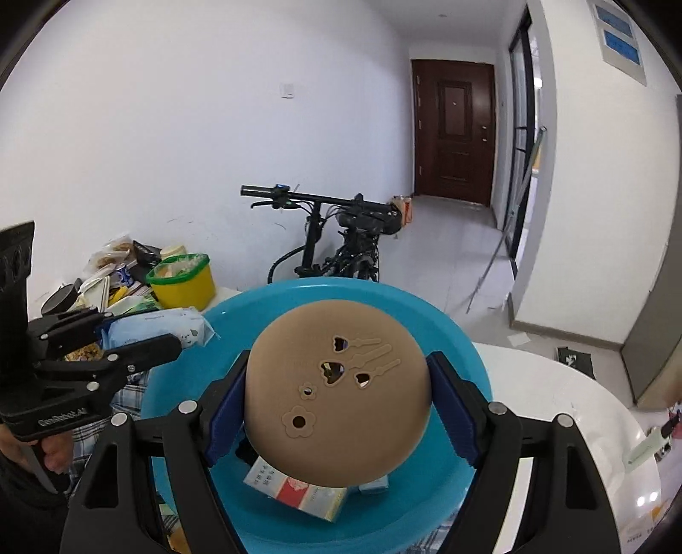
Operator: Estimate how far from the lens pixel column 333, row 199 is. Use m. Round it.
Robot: 0.81 metres
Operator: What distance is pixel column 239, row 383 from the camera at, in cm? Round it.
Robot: 9 centimetres
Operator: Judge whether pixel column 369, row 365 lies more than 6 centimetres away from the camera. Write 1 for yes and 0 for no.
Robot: 1
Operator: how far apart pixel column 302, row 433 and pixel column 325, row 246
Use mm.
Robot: 1650 millimetres
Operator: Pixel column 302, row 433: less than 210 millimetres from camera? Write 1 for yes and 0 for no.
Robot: 1
